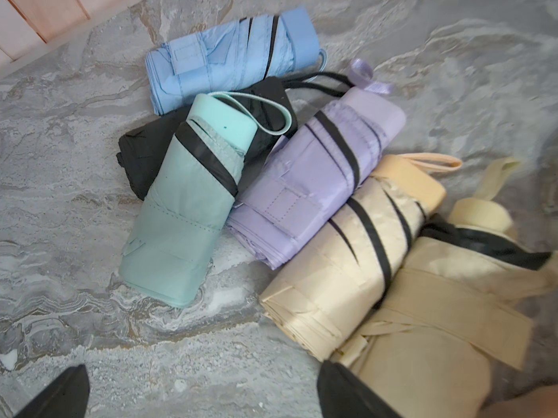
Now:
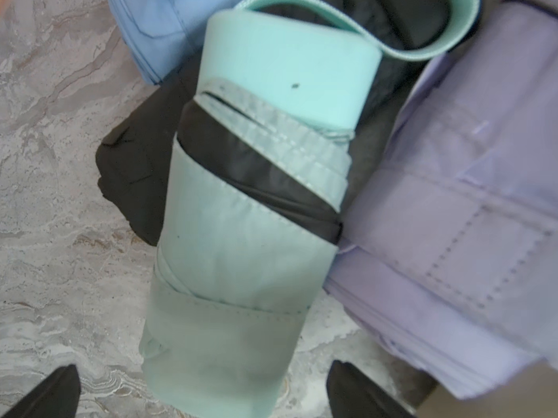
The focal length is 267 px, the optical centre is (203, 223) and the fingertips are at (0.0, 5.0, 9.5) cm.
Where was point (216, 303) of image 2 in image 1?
[177, 214]
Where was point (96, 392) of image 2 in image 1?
[61, 311]
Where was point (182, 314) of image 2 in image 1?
[158, 220]
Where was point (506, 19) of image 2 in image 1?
[301, 129]
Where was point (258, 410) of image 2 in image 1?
[189, 286]
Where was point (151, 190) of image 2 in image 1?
[149, 165]
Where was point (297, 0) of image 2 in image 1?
[231, 100]
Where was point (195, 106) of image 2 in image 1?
[185, 123]
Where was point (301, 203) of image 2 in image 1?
[221, 173]
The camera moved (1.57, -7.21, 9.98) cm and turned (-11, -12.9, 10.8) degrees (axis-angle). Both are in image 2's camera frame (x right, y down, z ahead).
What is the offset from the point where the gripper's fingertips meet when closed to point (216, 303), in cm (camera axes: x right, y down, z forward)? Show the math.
Match in image 1: (177, 214)
Lens distortion: small
With the camera's turn undone = (177, 214) rotated by (11, 12.9, -10.8) degrees = (231, 161)
Shift in y = 161 - 303 = -142 px
Pixels from centre = 161 - 223 = -62 px
Depth = (focal length × move down - pixels from centre × move ahead) / shift = (267 × (-7.21) - (-62) × 9.98) / (-142) = (-1925.07 - (-618.76)) / (-142) = -1306.31 / (-142) = 9.2 cm
Right of the camera ≈ 0.5 cm
Down from the camera ≈ 2.6 cm
From the fingertips = (right, down, depth) - fingertips = (0.5, 2.6, 9.2) - (0.0, 5.0, 9.5) = (0.5, -2.4, -0.3) cm
Between the fingers? no
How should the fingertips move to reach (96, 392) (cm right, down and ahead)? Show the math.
Match in image 1: (61, 311)
Lens distortion: small
With the camera's turn undone = (61, 311) rotated by (11, 12.9, -10.8) degrees = (147, 269)
Shift in y = 269 - 392 = -123 px
Pixels from centre = 269 - 223 = 46 px
Depth = (focal length × move down - pixels from centre × move ahead) / shift = (267 × (-7.21) - 46 × 9.98) / (-123) = (-1925.07 - 459.08) / (-123) = -2384.15 / (-123) = 19.4 cm
Right of the camera ≈ -7.8 cm
Down from the camera ≈ 11.5 cm
From the fingertips = (right, down, depth) - fingertips = (-7.8, 11.5, 19.4) - (0.0, 5.0, 9.5) = (-7.8, 6.5, 9.9) cm
Between the fingers? no
